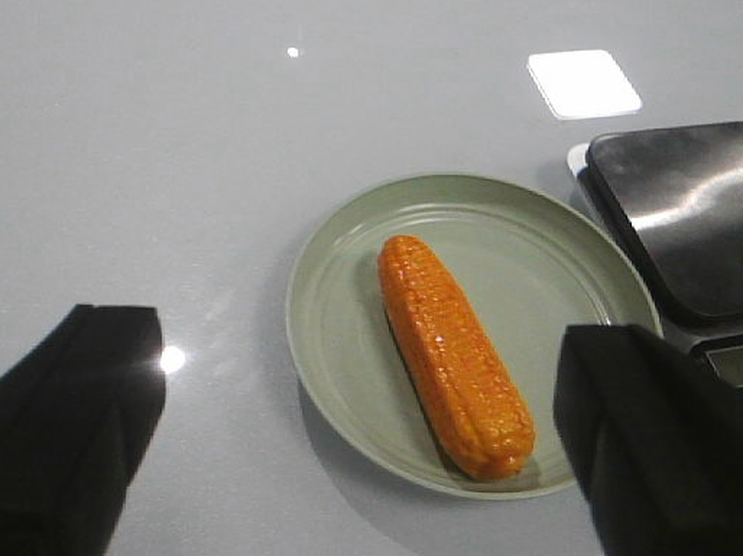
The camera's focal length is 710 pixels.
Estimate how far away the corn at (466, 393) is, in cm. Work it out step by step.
Real size ≈ 13.0 cm
Endpoints: (386, 242), (510, 475)
Size in pixels = √((510 − 386)² + (475 − 242)²) = 264 px
Depth = focal length × real size / size in pixels = 710 × 13.0 / 264 = 35.0 cm
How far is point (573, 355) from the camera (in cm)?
10.1
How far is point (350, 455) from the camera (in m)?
0.34
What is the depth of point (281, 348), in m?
0.38
